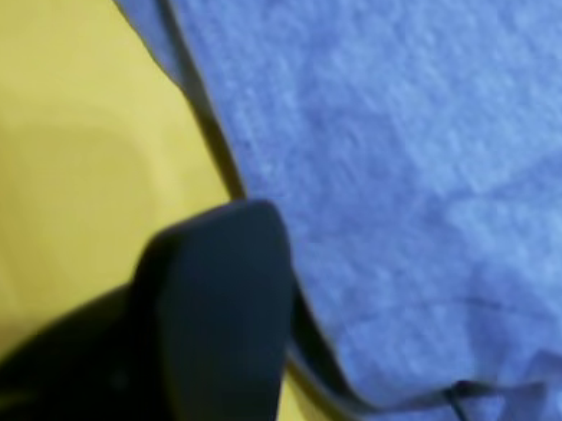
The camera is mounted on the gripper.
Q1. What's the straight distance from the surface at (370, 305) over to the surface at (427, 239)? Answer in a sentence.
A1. They're about 2.4 cm apart.

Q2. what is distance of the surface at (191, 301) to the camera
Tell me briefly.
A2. 8.7 cm from the camera.

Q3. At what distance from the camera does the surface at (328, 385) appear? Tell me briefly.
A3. About 18.2 cm from the camera.

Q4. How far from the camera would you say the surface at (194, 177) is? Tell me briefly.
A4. Approximately 20.9 cm.

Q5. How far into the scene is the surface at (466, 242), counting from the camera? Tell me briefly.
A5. Somewhere near 19.9 cm.

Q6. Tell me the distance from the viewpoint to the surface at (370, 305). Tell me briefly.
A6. Maybe 18.9 cm.

